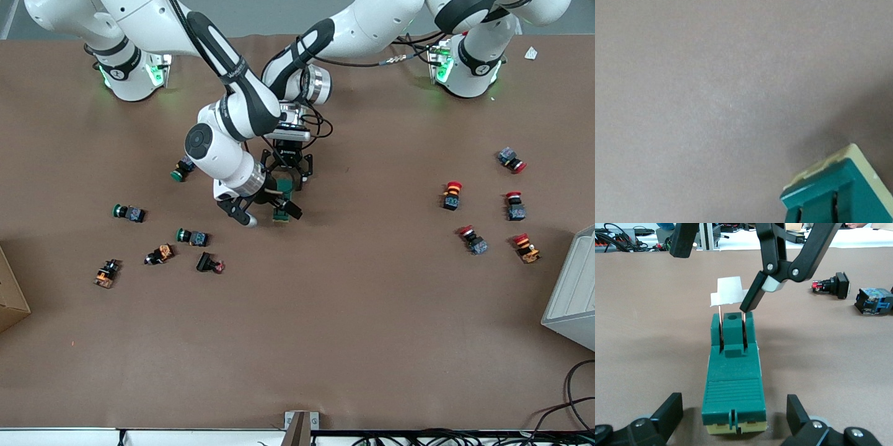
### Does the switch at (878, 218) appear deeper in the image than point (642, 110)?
No

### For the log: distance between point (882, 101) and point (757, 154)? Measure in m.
It's about 0.077 m.

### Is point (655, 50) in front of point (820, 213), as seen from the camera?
No

